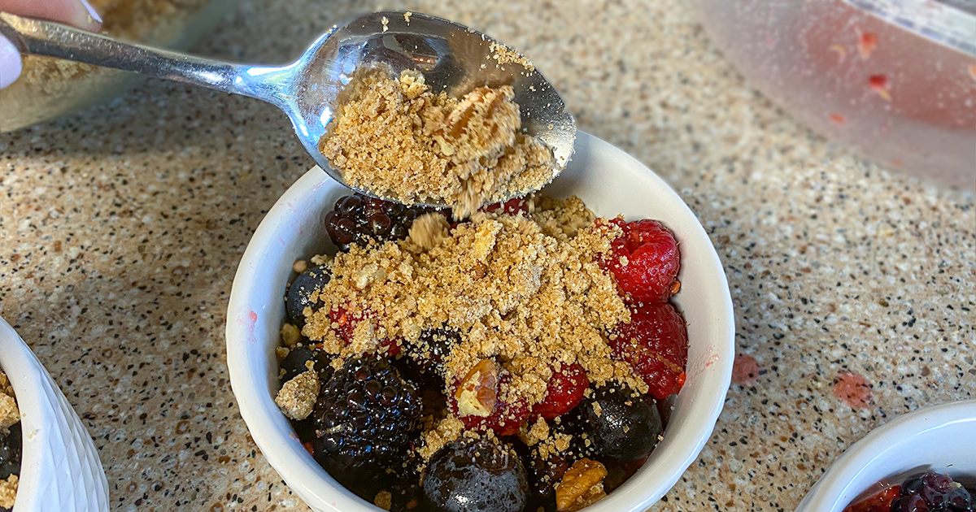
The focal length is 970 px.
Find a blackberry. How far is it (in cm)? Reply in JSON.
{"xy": [369, 220], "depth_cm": 19.0}
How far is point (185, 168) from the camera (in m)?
0.234
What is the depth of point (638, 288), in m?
0.189
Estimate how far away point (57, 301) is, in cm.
21.0
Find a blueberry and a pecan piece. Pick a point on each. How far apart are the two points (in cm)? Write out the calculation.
Blueberry: pixel (620, 423), depth ≈ 17.6 cm
Pecan piece: pixel (478, 390), depth ≈ 17.5 cm
Difference in the image plane ≈ 2.6 cm
Depth difference = 17.6 − 17.5 = 0.1 cm
Total distance = √(difference in the image plane² + depth difference²) = √(2.6² + 0.1²) = 2.6 cm
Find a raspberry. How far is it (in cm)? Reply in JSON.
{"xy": [654, 346], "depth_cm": 18.5}
